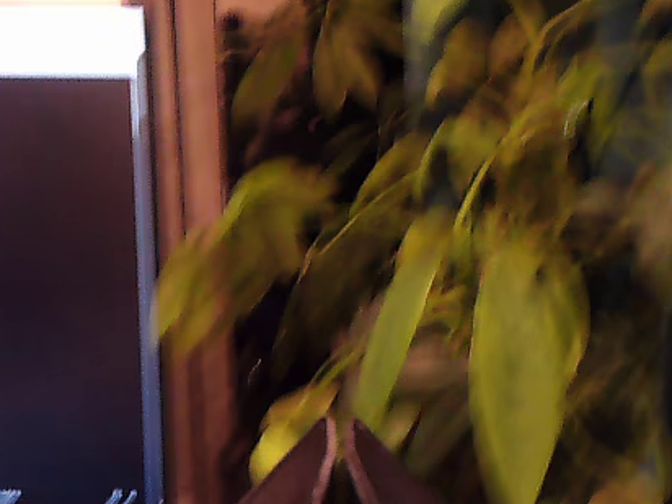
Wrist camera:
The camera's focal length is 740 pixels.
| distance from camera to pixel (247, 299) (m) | 0.525 |
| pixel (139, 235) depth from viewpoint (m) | 0.439 |
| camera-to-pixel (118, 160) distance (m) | 0.431 |
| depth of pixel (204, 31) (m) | 0.450 |
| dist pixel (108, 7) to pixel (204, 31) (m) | 0.056 |
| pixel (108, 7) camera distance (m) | 0.428 |
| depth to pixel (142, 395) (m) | 0.453 |
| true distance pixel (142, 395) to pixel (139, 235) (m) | 0.099 |
